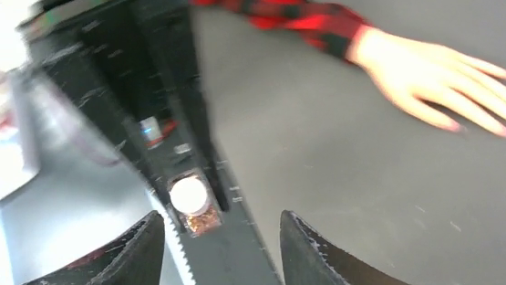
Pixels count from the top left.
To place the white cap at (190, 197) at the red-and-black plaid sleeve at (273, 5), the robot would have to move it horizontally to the right in the image.
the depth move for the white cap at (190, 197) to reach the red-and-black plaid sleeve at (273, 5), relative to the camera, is farther
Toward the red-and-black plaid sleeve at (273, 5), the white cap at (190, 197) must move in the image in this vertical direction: up.
